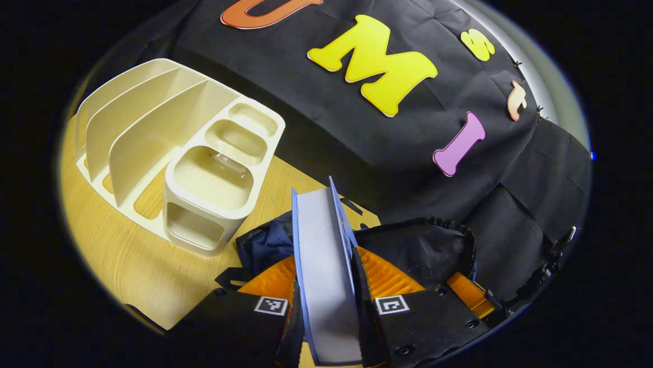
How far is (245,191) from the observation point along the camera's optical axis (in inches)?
7.52

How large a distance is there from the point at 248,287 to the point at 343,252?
0.067 m

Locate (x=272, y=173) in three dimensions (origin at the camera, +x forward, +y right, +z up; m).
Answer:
(0.483, -0.151, 0.032)

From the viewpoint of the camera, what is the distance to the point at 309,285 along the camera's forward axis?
0.099 m

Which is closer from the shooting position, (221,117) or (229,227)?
(229,227)

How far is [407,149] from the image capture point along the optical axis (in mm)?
543

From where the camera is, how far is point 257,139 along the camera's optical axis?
0.778 ft

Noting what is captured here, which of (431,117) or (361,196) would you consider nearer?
(431,117)

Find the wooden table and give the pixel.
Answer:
(124, 255)

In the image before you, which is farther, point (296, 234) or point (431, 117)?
point (431, 117)

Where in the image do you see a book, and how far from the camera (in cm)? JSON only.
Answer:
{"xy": [323, 227], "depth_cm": 12.5}

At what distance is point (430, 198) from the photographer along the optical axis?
2.038ft

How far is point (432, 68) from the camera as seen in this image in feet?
1.273

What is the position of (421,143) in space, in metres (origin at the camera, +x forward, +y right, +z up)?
(0.521, 0.317, 0.154)

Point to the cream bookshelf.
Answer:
(158,143)

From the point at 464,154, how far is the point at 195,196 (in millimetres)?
747

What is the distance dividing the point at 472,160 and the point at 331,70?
0.638 meters

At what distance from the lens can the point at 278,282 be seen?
94mm

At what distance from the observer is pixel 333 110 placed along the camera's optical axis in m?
0.481

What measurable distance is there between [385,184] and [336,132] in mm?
289
